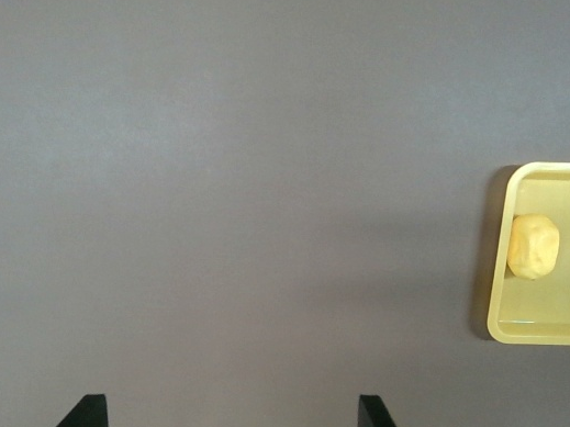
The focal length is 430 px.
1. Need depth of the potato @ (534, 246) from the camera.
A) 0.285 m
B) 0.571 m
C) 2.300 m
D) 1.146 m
B) 0.571 m
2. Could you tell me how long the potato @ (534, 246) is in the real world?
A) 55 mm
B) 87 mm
B) 87 mm
